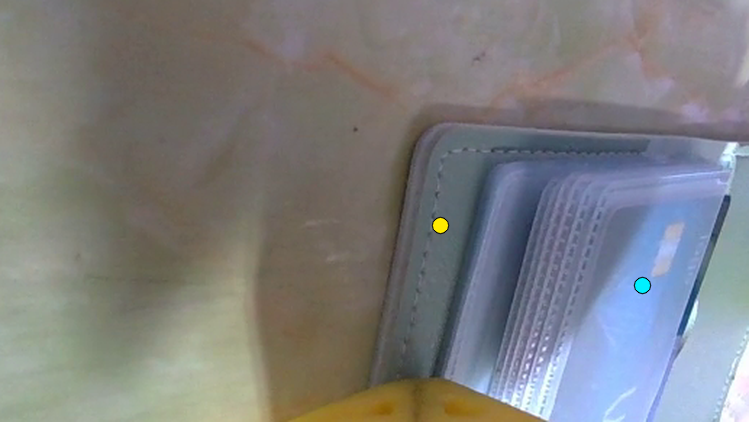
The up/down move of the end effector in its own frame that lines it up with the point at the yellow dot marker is 3 centimetres up.
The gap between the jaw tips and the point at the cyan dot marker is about 5 centimetres.
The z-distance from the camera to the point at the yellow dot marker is 8 centimetres.
